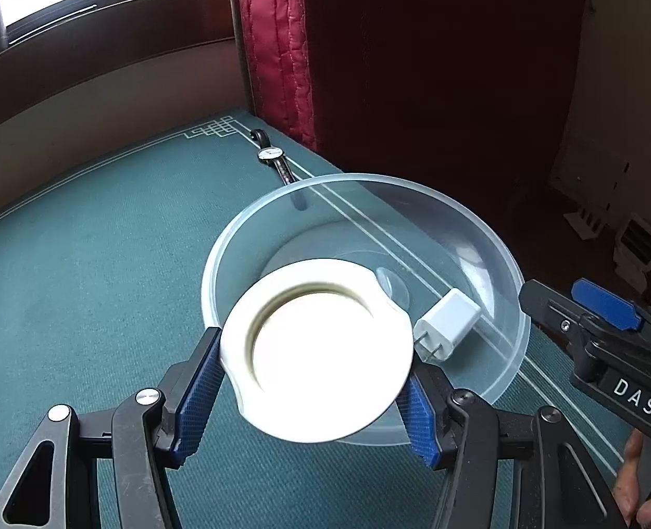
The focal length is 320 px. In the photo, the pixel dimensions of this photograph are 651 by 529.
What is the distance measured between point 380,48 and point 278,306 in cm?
36.4

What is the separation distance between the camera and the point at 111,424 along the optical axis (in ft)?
0.20

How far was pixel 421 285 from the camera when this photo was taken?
24.6 centimetres

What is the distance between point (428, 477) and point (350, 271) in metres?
0.14

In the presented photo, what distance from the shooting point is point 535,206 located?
1423 mm

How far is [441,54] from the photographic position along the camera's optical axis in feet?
1.27

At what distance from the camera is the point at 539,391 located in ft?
0.59

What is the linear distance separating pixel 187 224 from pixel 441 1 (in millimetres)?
458

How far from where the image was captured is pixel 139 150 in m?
0.39

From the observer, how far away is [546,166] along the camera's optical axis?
1.17 meters

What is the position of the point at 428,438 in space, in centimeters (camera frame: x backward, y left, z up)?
(-7.4, -2.8, -4.7)

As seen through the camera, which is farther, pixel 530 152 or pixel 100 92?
pixel 530 152

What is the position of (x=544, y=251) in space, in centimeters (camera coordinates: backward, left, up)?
(-120.5, -99.4, 4.5)

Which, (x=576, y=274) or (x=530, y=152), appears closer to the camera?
(x=530, y=152)

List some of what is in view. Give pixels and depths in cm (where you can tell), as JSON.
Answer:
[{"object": "clear plastic bowl", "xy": [486, 230]}, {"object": "red quilted curtain", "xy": [283, 27], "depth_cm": 30.5}, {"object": "white USB charger", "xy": [447, 324], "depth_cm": 19.3}, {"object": "green mat", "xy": [69, 272], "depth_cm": 23.5}, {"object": "wristwatch", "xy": [273, 155], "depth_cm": 36.5}, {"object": "white round threaded flange fitting", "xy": [316, 355], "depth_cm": 10.5}]

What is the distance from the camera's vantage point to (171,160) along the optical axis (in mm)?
371

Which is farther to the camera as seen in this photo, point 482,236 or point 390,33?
point 390,33

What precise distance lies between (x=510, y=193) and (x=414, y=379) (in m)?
1.06
